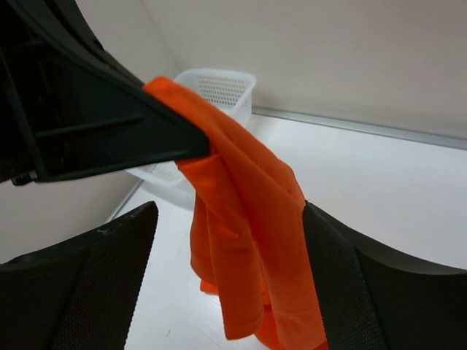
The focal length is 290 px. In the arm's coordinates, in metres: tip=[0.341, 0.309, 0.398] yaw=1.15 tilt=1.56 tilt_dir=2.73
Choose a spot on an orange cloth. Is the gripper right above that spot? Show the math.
Orange cloth: pixel (249, 238)
Where the gripper would land: (231, 212)
Gap right in the picture ≈ 0.002 m
Gap up in the picture ≈ -0.005 m
Picture right, in the arm's axes = (cos(yaw), sin(yaw)) = (cos(1.15), sin(1.15)) = (0.408, 0.913)
Picture up, in the arm's axes = (-sin(yaw), cos(yaw)) = (-0.913, 0.408)
Move = gap right * picture right + gap up * picture up = 0.002 * (0.408, 0.913) + (-0.005) * (-0.913, 0.408) = (0.005, 0.000) m
Target = tip + move = (0.341, 0.309) + (0.005, 0.000) = (0.346, 0.309) m
Distance to move = sqrt(0.005^2 + 0.000^2) = 0.005 m
Lined up (within 0.02 m)? 0.005 < 0.02, so yes
